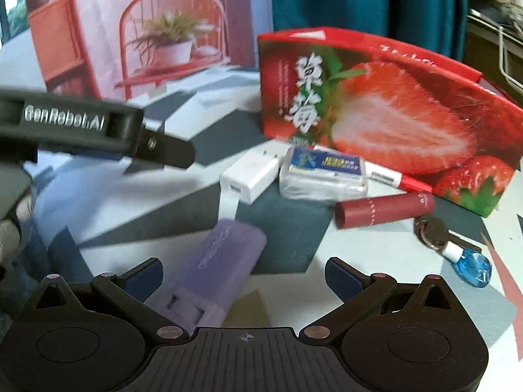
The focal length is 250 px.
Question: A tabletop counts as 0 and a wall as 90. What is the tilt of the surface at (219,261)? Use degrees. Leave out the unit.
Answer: 1

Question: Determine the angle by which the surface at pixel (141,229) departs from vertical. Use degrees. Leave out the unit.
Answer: 90

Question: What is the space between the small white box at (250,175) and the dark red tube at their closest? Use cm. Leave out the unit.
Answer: 6.4

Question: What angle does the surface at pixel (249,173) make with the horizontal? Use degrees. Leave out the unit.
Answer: 3

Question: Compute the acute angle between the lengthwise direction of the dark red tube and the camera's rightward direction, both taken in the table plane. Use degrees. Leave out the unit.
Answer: 7

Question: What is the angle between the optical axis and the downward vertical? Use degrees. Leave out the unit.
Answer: 47

